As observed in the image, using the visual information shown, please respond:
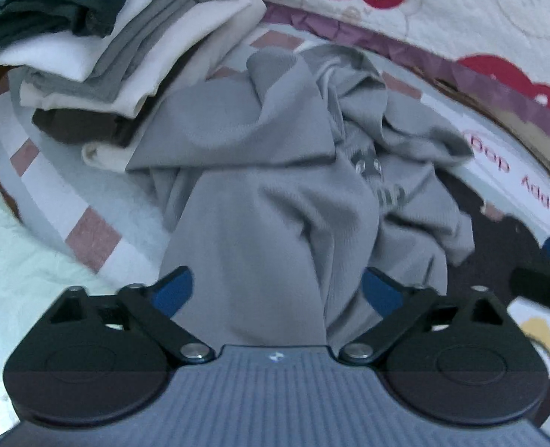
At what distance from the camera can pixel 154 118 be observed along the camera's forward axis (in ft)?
0.792

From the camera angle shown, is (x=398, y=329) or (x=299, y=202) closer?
(x=398, y=329)

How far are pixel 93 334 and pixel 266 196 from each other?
0.525 ft

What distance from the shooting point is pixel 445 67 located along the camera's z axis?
12.73 inches

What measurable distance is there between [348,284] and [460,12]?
1.289 feet

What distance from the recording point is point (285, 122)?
0.221 meters

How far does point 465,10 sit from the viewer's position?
227 mm

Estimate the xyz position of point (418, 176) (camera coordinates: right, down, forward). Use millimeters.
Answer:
(131, -42, 229)

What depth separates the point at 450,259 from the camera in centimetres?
22.6

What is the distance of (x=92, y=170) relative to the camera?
0.291 m

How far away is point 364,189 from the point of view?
0.205 meters

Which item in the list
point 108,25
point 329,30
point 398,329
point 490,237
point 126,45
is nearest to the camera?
point 398,329

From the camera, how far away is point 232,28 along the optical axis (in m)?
0.325

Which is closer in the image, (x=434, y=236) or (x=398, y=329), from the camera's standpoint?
(x=398, y=329)

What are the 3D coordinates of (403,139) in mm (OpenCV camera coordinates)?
(130, -83, 252)

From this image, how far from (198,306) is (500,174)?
0.411m

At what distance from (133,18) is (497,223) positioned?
1.465 feet

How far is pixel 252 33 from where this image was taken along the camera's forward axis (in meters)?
0.387

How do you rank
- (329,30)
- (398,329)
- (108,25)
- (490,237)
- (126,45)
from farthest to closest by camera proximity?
(329,30), (490,237), (126,45), (108,25), (398,329)

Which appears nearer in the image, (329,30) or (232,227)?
(232,227)

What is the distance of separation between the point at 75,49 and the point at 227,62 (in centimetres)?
25.3

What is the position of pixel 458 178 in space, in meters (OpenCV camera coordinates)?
(0.228, -0.053, 0.289)

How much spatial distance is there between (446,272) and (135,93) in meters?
0.317
